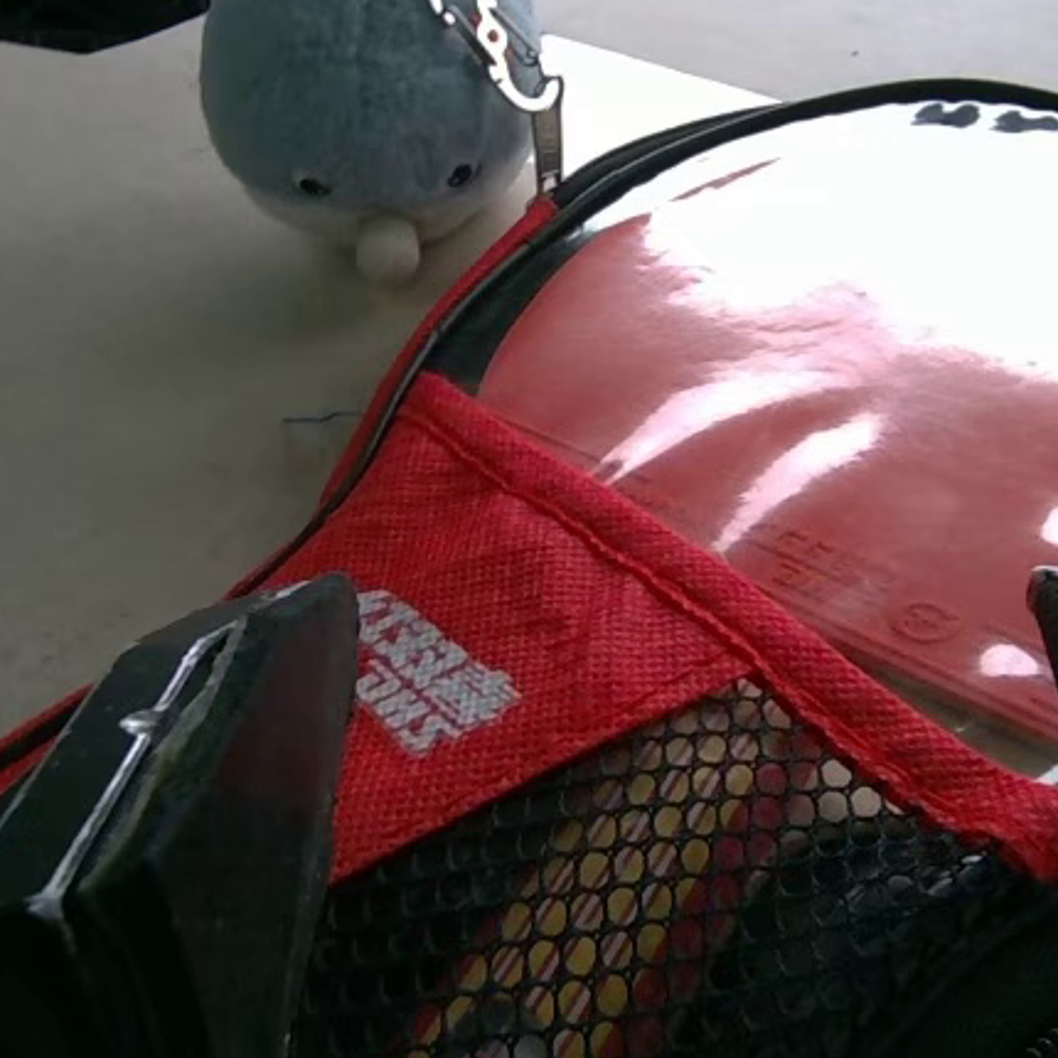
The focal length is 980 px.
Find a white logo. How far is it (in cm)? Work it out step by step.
Location: (421, 680)
Opposite edges: (385, 722), (444, 637)
Apparent span = √((444 − 385)² + (722 − 637)²) = 103 px
True span ≈ 1.3 cm
Distance from the camera = focal length × true span ÷ apparent span = 980 × 1.3 ÷ 103 = 12.4 cm
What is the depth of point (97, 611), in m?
0.165
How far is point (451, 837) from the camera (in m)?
0.112
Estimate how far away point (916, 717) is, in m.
0.113
